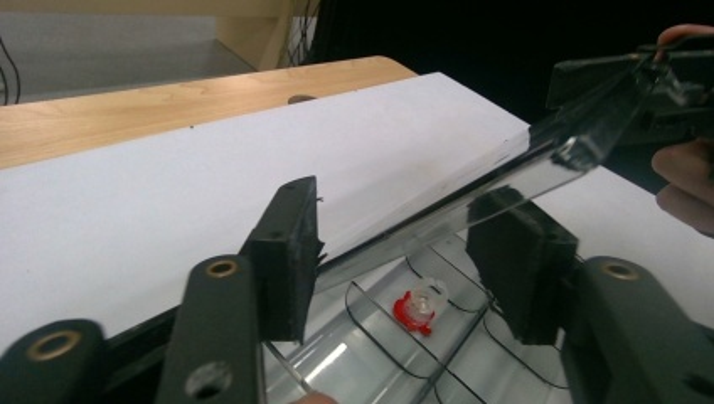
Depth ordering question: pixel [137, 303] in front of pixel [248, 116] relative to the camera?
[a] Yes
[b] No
a

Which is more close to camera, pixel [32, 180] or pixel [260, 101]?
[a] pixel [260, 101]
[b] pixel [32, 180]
b

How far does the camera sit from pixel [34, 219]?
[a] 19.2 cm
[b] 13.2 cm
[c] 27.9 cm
a

